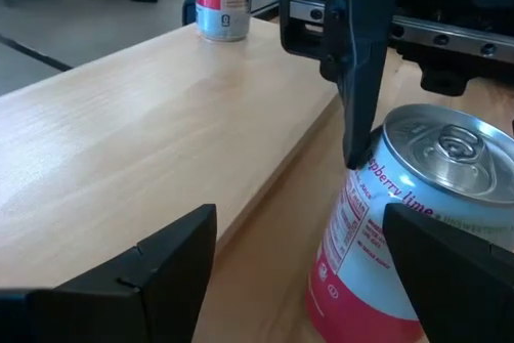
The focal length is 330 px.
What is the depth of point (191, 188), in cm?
18.6
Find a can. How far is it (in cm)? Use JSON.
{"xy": [216, 0], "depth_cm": 31.7}
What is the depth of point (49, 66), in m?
2.00
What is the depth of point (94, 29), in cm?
248.6
